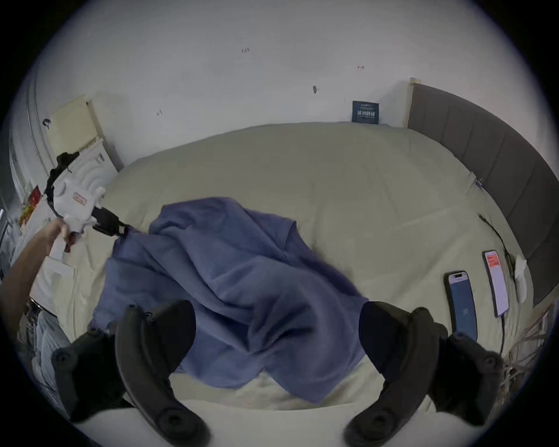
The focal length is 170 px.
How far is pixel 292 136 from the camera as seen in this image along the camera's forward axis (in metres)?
0.607

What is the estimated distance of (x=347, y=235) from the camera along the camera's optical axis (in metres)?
0.269

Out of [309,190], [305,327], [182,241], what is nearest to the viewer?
[305,327]

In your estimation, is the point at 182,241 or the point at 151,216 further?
the point at 151,216

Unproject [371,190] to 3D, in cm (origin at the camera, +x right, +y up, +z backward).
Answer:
(20.8, 7.6, -33.4)

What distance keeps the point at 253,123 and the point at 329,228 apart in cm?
86.5

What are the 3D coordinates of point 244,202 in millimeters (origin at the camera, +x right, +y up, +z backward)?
(-77, 49, -359)

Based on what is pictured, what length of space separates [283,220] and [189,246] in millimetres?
171

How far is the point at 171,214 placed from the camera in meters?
0.332

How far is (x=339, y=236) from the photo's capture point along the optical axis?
0.271 metres

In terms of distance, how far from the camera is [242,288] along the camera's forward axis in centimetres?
20.9

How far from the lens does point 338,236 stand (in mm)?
271

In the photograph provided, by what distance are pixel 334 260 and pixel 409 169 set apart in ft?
1.296

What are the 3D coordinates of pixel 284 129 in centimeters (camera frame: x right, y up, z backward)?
(2.2, 45.2, -70.7)

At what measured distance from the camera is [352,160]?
0.429 m

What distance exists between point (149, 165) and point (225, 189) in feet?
2.376

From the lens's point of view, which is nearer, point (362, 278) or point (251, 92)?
point (362, 278)

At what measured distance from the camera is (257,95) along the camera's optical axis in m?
0.730

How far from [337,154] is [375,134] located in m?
0.310

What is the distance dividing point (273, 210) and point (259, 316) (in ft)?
0.665

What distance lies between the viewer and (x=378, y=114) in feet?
2.445

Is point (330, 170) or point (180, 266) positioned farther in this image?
point (330, 170)

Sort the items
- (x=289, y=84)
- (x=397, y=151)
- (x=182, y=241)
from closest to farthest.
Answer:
(x=182, y=241) < (x=397, y=151) < (x=289, y=84)
